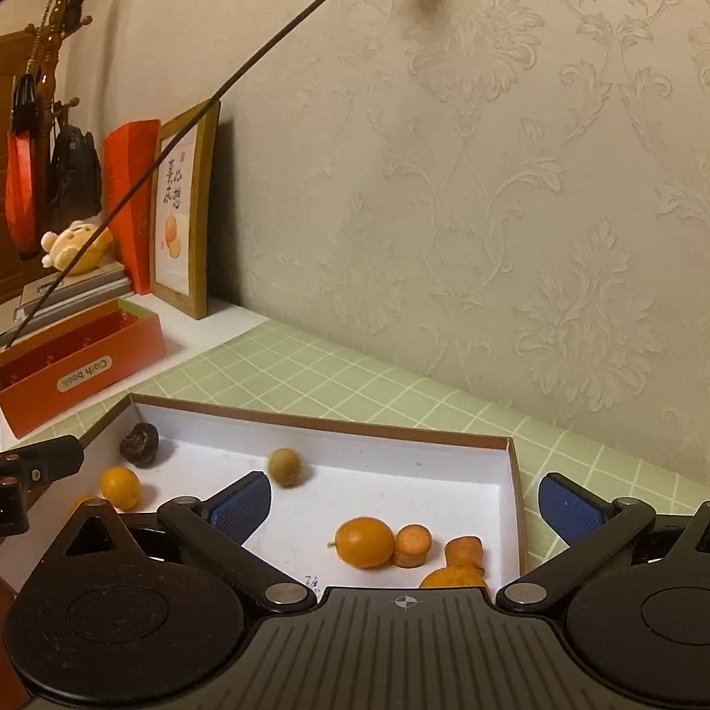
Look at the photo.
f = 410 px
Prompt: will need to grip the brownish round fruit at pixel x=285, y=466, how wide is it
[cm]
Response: 2.4 cm.

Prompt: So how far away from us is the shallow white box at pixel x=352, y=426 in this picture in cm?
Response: 28.6 cm.

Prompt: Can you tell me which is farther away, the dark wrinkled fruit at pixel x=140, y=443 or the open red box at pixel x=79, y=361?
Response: The open red box.

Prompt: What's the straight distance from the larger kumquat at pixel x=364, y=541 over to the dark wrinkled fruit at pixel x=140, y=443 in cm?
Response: 20.9 cm.

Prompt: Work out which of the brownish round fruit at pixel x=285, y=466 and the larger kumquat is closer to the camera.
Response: The larger kumquat.

